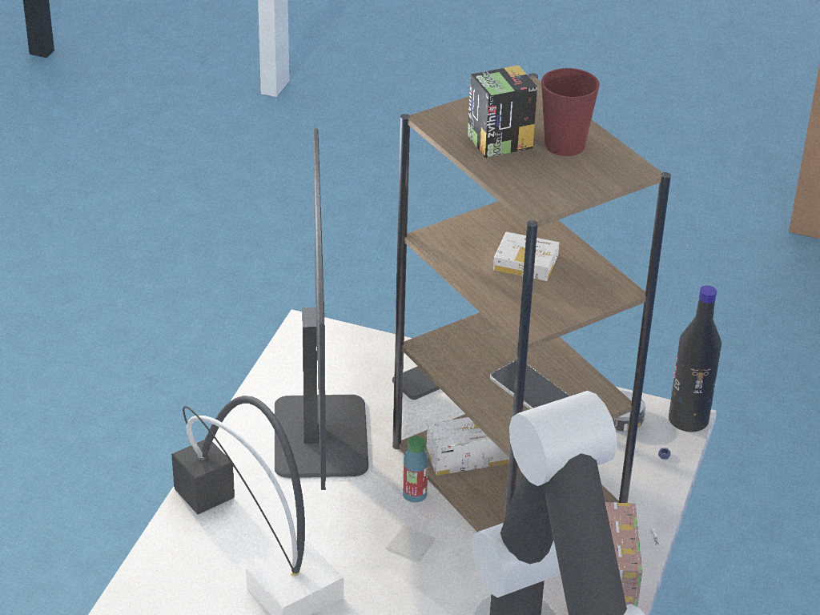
Distance of the bottle located at column 696, row 367 from the lens, in m?
3.31
I need the actual distance from the cup located at column 568, row 109 to the monitor located at column 338, row 407, not the on-screen one. Give it in m.
0.89
I'd like the distance from the camera to the cup located at column 568, row 109. Give it in m.
2.78
Say which is nearer to the lens: the monitor located at column 338, row 407 or the spot at column 283, row 603.
spot at column 283, row 603
Quick one: depth of the spot at column 665, row 373, in m?
5.00
Is it the spot at column 2, row 396 or the spot at column 603, row 447 that's farther from the camera?
spot at column 2, row 396
Estimate the distance from the camera to the spot at column 730, row 243. Give it in m.
5.49
